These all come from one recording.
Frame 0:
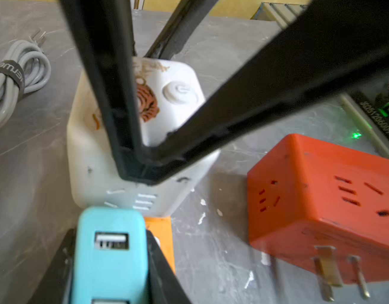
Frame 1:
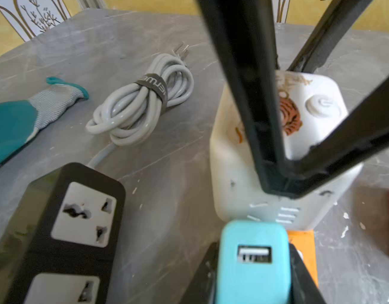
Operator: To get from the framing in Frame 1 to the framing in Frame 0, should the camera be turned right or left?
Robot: right
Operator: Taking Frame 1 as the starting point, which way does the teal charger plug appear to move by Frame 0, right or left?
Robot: left
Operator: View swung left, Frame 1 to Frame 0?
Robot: no
